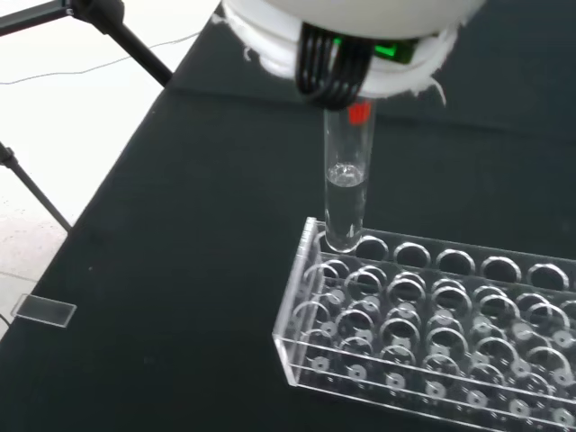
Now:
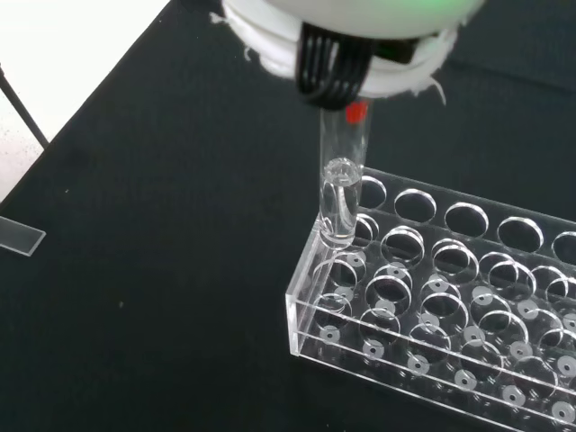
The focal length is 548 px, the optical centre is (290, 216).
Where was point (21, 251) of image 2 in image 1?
[57, 324]
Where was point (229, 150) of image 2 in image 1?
[222, 217]
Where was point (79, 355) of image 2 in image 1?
[113, 405]
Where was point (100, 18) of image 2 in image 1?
[101, 96]
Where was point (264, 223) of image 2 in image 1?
[257, 276]
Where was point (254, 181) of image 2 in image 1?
[246, 241]
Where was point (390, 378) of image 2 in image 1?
[373, 396]
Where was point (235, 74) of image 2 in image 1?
[222, 151]
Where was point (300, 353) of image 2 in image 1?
[297, 383]
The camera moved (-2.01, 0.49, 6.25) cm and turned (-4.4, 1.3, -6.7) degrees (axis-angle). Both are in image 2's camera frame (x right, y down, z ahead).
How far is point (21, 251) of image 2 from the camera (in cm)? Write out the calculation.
In image 1: (57, 324)
Lens distortion: small
Corrected for the turn = (57, 324) rotated by (4.4, -1.3, 6.7) degrees = (36, 253)
Shift in x = 36 - 21 = 15 px
Pixels from centre = 36 - 290 = -254 px
Depth = (focal length * move right - pixels from centre * move ahead) / shift = (548 * (-2.01) - (-254) * 6.25) / 15 = (-1101.48 - (-1587.5)) / 15 = 486.02 / 15 = 32.4 cm
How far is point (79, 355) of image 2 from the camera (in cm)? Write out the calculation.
In image 1: (113, 405)
Lens distortion: small
Corrected for the turn = (113, 405) rotated by (4.4, -1.3, 6.7) degrees = (85, 338)
Shift in y = 338 - 355 = -17 px
Pixels from centre = 338 - 216 = 122 px
Depth = (focal length * move down - pixels from centre * move ahead) / shift = (548 * 0.49 - 122 * 6.25) / (-17) = (268.52 - 762.5) / (-17) = -493.98 / (-17) = 29.1 cm
